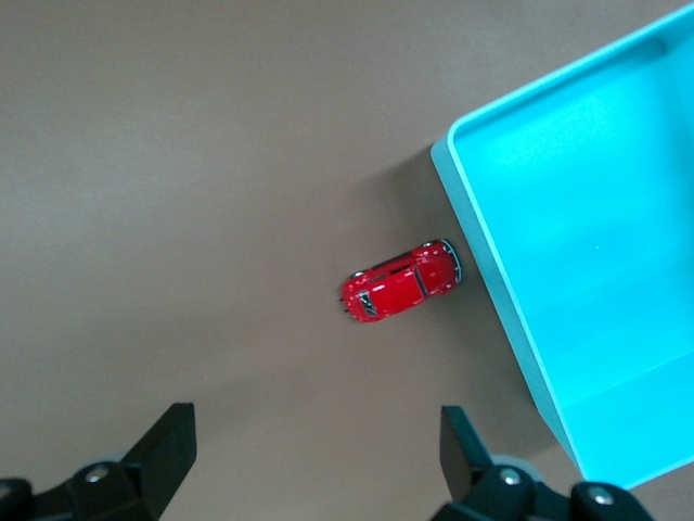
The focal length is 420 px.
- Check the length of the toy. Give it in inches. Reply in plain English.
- About 4 in, I think.
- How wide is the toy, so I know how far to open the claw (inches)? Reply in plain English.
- I'd put it at 2 in.
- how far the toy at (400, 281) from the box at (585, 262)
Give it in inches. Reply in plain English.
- Around 7 in, point to point.
